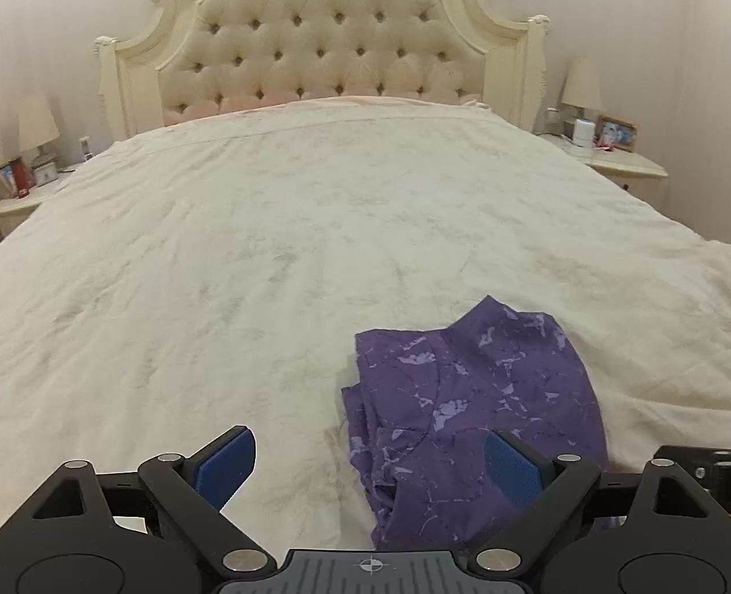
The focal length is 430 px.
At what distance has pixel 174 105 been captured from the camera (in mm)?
1347

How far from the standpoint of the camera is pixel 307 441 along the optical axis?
0.367 meters

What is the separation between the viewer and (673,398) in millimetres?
348

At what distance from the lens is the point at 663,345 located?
399mm

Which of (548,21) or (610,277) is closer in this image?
(610,277)

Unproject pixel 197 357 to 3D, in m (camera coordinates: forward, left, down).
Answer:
(0.450, 0.186, 0.063)

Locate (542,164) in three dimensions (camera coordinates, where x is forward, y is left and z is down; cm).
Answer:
(94.6, -42.0, -32.6)

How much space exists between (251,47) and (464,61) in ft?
2.526

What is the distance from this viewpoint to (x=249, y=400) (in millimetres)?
403

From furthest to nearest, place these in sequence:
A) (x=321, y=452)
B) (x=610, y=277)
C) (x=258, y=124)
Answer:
1. (x=258, y=124)
2. (x=610, y=277)
3. (x=321, y=452)

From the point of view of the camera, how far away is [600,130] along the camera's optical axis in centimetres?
150.3

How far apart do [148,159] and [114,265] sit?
606 millimetres

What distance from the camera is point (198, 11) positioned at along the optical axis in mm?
1174

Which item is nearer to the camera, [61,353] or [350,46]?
[61,353]

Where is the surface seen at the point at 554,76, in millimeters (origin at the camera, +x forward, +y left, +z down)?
(1451, -738, -905)

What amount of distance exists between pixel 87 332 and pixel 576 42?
1.828 m

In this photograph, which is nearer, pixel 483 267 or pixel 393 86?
pixel 483 267

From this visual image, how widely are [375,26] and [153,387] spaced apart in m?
1.422

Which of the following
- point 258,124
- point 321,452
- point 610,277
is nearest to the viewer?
point 321,452

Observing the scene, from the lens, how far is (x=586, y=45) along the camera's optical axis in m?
1.356

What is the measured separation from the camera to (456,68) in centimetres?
143.8

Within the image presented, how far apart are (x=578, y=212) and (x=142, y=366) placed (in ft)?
2.428

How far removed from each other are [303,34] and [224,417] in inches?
54.69
